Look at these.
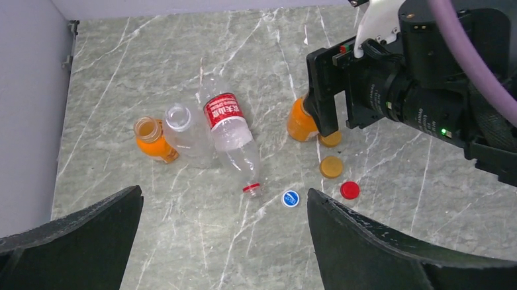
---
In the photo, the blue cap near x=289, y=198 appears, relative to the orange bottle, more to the right.
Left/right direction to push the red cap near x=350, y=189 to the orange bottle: left.
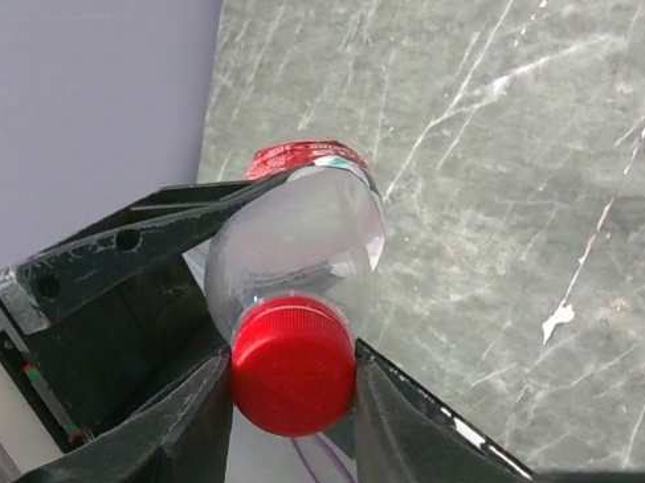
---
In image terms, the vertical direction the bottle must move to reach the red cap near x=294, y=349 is down.
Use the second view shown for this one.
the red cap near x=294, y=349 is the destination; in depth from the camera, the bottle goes closer
